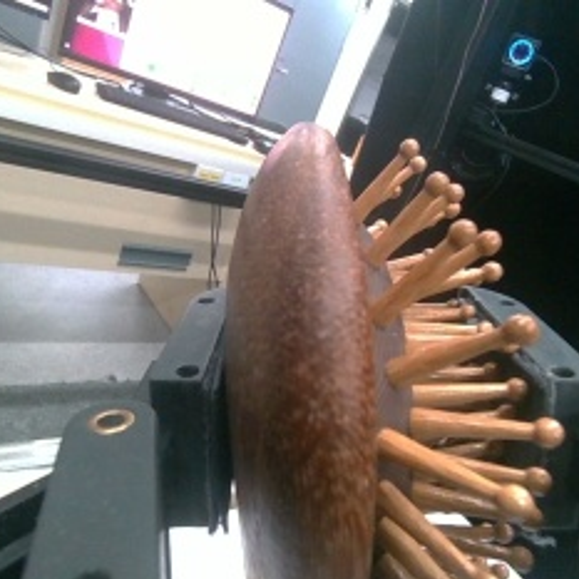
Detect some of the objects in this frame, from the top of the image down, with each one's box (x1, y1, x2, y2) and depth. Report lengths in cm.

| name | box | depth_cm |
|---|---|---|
| computer monitor | [60, 0, 291, 117] | 161.7 |
| black computer mouse | [47, 70, 82, 94] | 128.8 |
| black keyboard | [97, 82, 248, 144] | 139.4 |

